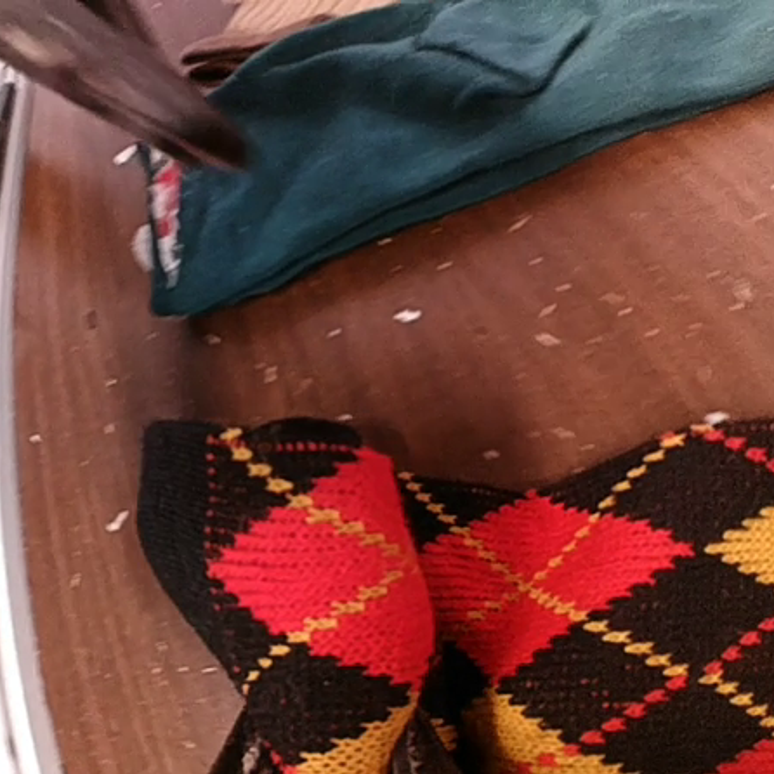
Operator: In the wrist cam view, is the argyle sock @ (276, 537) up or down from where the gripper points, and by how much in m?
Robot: up 0.041 m
